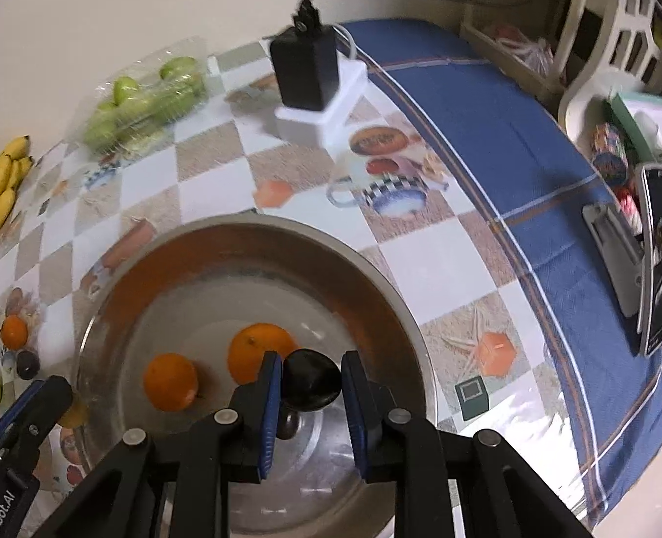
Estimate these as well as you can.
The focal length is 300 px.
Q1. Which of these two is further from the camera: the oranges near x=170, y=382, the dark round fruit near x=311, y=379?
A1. oranges

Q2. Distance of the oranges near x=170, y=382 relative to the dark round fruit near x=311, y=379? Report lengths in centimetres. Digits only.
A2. 9.1

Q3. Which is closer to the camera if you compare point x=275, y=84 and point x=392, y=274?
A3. point x=392, y=274

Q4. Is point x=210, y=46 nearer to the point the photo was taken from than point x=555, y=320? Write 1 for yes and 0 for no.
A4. 0

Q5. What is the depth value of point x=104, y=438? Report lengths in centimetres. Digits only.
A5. 14.1

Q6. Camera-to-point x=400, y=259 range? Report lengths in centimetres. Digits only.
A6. 20.1

